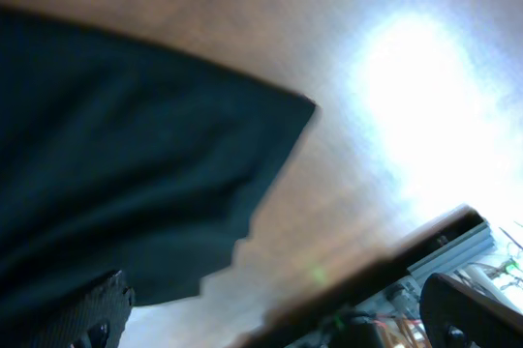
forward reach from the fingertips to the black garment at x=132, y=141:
14.3 centimetres.
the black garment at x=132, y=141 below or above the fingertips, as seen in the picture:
Above.
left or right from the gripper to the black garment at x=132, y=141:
Left.
